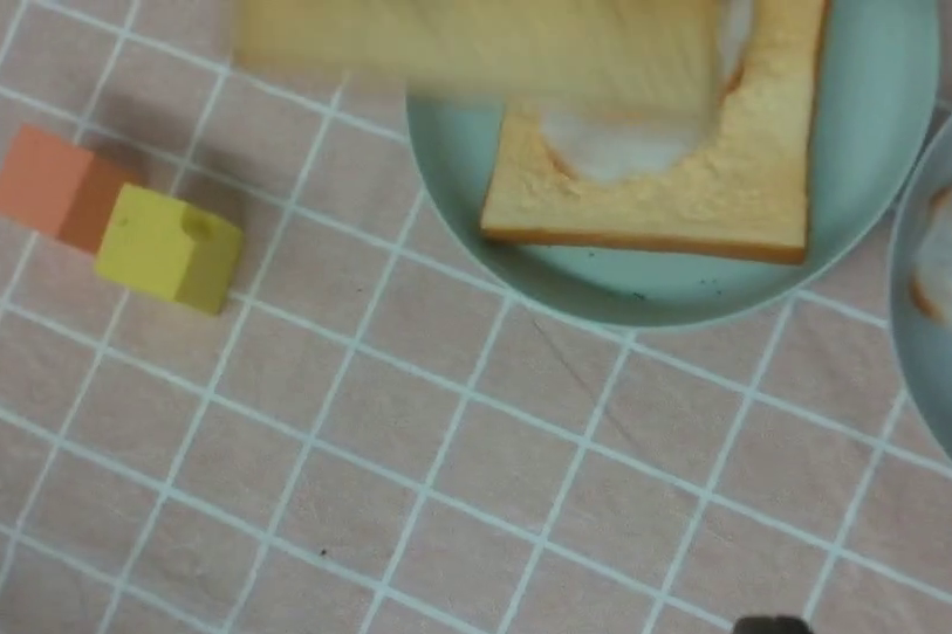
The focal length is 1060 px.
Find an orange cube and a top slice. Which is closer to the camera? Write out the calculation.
Orange cube: at (55, 191), depth: about 40.2 cm
Top slice: at (601, 54), depth: about 22.9 cm
Comparison: 22.9 < 40.2
Closer to the camera: top slice
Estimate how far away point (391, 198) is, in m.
0.417
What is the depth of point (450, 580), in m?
0.401
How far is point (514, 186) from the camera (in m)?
0.387
